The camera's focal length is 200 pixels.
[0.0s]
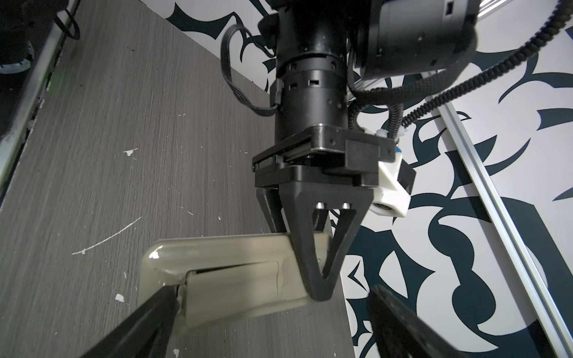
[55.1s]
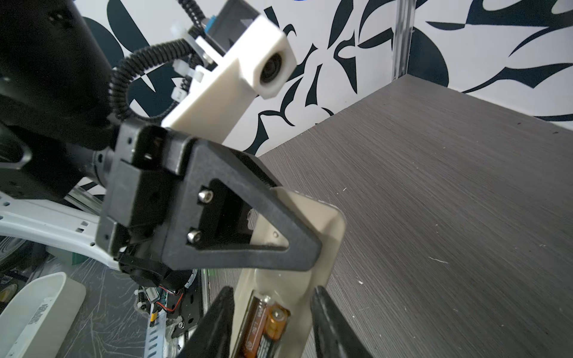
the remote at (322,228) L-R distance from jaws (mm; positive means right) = 26
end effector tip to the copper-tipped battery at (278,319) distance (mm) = 19
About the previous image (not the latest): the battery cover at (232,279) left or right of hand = left
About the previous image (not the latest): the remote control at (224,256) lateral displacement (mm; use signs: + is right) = -27
